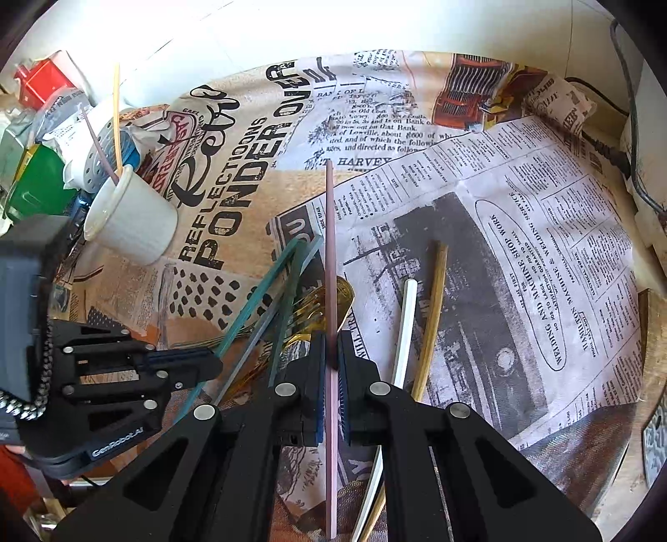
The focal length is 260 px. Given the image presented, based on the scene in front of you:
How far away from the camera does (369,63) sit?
8.06 inches

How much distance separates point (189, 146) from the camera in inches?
13.06

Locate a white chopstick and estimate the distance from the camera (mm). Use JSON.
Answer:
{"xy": [407, 325], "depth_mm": 144}

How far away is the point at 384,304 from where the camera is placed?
0.157 meters

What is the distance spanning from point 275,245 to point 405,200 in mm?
107

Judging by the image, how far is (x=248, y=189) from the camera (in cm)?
23.7

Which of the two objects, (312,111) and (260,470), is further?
(312,111)

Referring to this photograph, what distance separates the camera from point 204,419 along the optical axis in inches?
2.37

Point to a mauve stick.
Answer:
(100,150)

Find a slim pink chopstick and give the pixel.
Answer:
(329, 250)

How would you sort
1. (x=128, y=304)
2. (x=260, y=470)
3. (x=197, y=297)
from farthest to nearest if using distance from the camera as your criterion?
(x=128, y=304)
(x=197, y=297)
(x=260, y=470)

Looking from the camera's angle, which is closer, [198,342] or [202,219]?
[198,342]

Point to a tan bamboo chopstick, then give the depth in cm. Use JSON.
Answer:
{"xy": [434, 309], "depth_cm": 14.1}

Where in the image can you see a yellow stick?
[116, 117]

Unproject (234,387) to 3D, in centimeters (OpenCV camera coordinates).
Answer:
(-6.7, 8.2, 16.7)

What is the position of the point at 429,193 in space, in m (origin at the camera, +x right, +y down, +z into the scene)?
(0.077, -0.061, 0.175)

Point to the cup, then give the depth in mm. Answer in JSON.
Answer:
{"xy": [134, 225], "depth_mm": 203}

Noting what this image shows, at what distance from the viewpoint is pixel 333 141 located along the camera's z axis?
22.7cm

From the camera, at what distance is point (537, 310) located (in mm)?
123

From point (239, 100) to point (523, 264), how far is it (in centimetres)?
41.2

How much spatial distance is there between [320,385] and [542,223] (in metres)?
0.190

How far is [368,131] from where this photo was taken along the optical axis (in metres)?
0.218

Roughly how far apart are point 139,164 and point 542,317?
54.3 centimetres
